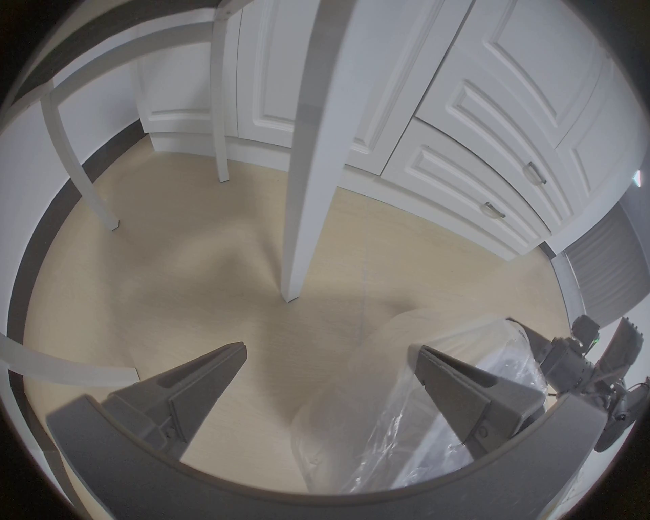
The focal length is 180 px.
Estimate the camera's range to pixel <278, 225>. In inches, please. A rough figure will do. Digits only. 15
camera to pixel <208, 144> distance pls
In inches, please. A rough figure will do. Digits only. 16
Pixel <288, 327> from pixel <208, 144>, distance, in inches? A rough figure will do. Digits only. 22
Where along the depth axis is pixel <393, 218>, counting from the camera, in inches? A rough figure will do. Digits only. 20
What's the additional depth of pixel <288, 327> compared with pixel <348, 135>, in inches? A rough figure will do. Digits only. 8
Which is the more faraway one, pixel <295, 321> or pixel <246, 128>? pixel <246, 128>
